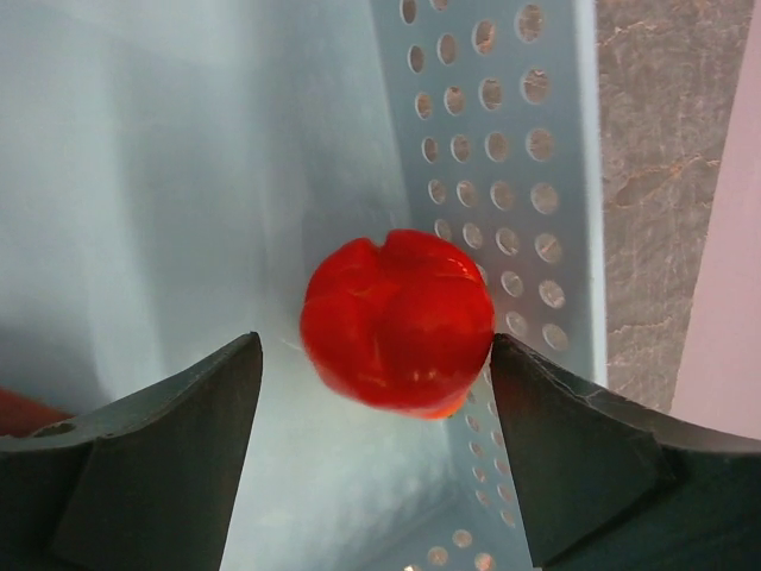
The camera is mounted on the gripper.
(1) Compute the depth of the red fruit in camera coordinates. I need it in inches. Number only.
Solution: 5.4
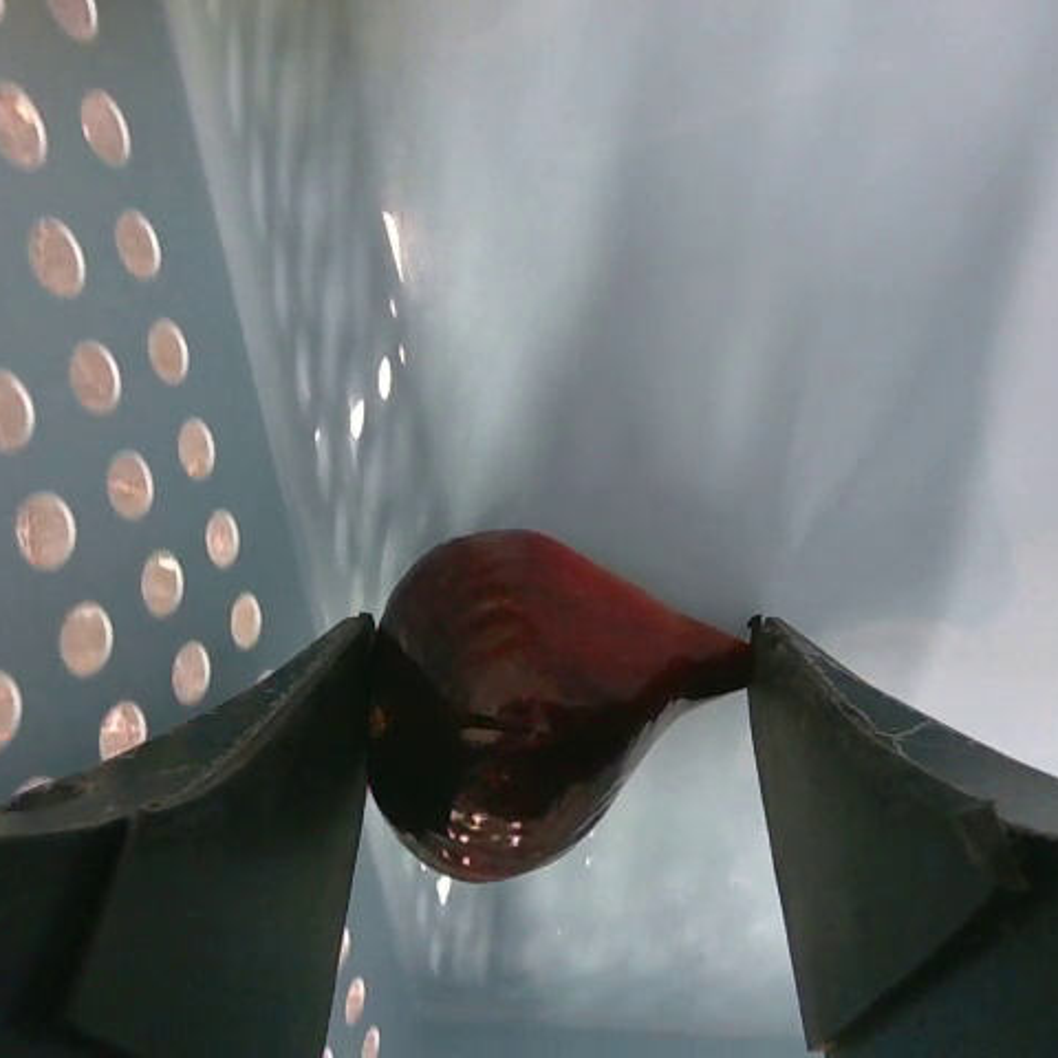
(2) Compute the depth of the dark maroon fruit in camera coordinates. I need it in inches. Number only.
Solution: 4.5
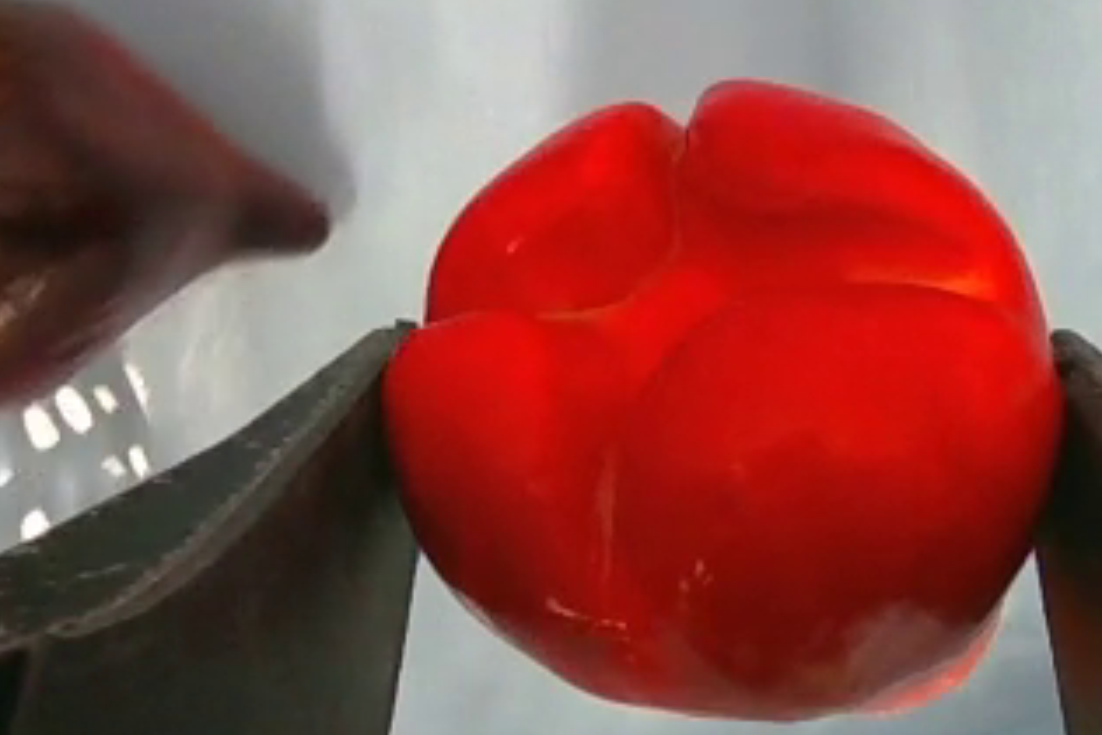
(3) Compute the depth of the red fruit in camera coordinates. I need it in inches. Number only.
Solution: 4.2
